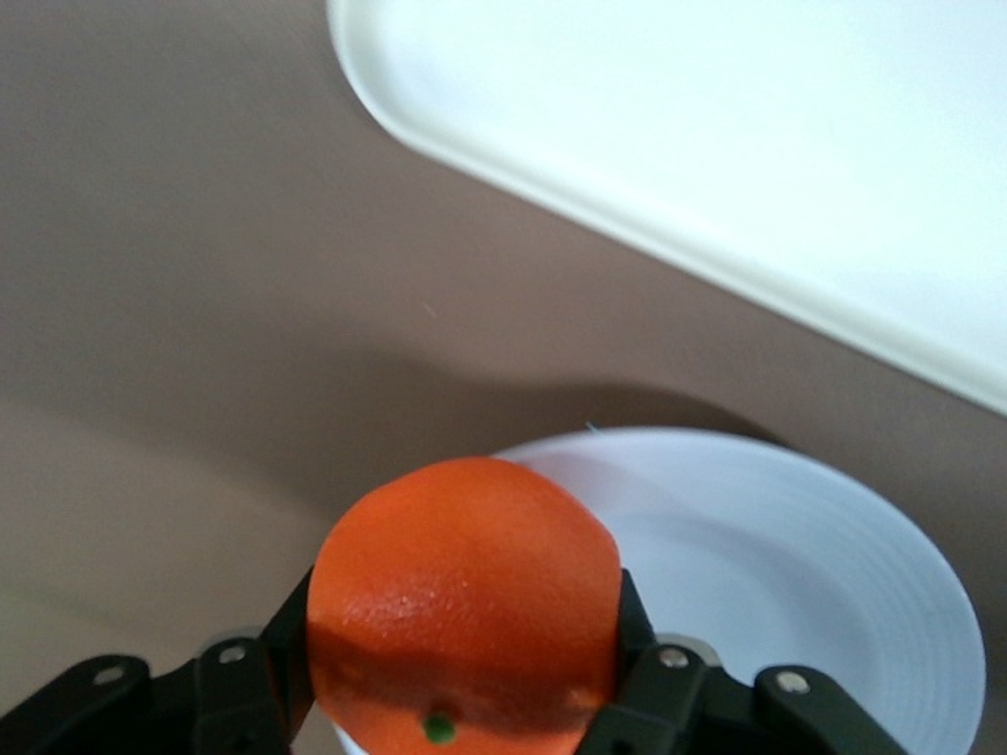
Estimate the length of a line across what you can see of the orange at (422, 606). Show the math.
Actual size: about 6.7 cm
Edge pixels: (307, 606), (619, 606)
Apparent size = 619 - 307 = 312 px
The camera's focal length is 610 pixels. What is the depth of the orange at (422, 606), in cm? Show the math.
Distance from the camera = focal length * actual size / apparent size = 610 * 6.7 / 312 = 13.1 cm
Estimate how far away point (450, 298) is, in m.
0.20
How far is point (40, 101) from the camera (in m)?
0.18
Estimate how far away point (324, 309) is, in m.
0.20
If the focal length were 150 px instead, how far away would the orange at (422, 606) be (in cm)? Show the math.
Distance from the camera = focal length * actual size / apparent size = 150 * 6.7 / 312 = 3.2 cm
